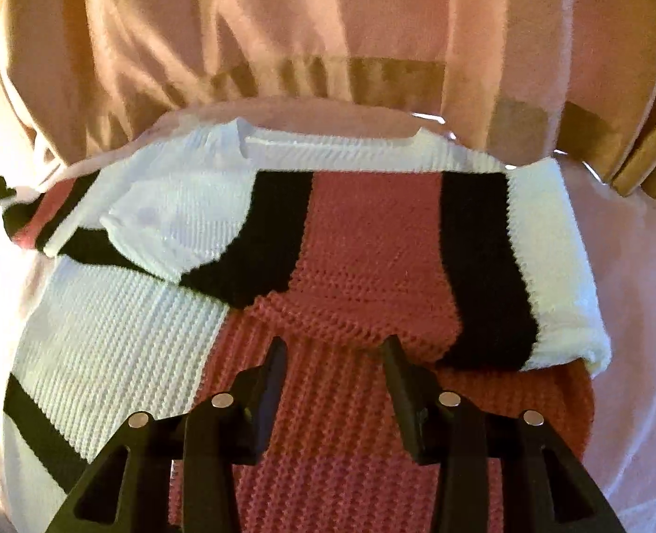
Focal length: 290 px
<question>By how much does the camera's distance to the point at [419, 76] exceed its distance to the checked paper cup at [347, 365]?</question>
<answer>not in this picture</answer>
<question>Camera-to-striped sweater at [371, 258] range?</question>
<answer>179 millimeters</answer>
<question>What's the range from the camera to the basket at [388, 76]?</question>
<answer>no basket in view</answer>
